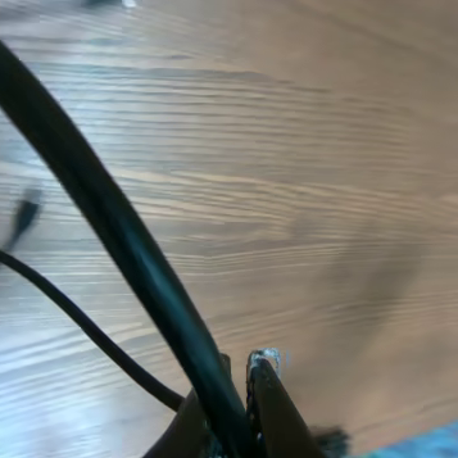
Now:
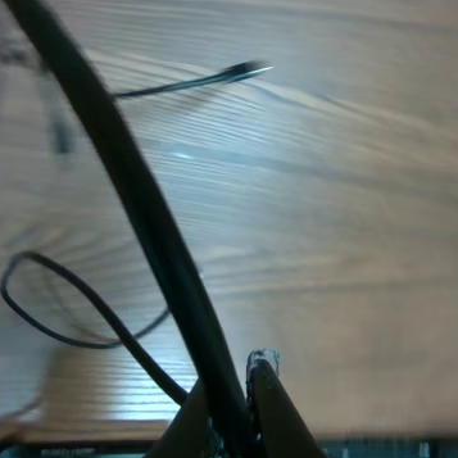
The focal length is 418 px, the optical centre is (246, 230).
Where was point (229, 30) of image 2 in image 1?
out of view
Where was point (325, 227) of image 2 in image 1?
[40, 300]
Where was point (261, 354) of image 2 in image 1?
on the gripper
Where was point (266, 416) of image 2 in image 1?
on the gripper
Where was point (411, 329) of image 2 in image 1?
[163, 380]
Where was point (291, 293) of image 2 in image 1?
[9, 375]
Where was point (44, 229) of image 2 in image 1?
out of view
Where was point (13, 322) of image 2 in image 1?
out of view
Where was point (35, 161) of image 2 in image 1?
out of view
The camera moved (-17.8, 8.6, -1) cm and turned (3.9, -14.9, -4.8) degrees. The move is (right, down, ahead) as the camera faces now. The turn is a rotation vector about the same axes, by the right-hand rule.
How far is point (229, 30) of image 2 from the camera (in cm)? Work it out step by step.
Same point in image 1: out of view, so can't triangulate
Depth by eye ≈ 39.0 cm
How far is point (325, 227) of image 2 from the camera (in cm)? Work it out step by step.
Same point in image 1: (40, 300)
Lens distortion: small
With the camera's turn undone = (40, 300) rotated by (-3.9, 14.9, 4.8) degrees = (155, 310)
Parallax in x = 155 - 325 = -170 px
Pixels from centre = 155 - 246 = -91 px
Depth = (focal length · move right - pixels from centre · move ahead) / parallax = (418 · (-17.8) - (-91) · (-1)) / (-170) = (-7440.4 - 91) / (-170) = -7531.4 / (-170) = 44.3 cm
